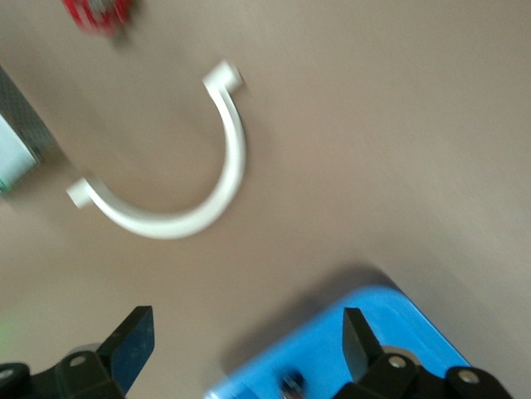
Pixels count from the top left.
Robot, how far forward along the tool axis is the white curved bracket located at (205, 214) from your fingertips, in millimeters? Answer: 130
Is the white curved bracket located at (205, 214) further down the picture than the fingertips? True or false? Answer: false
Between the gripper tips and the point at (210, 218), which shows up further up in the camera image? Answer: the point at (210, 218)
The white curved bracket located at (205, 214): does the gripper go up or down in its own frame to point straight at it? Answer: up
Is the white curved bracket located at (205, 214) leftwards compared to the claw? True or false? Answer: true
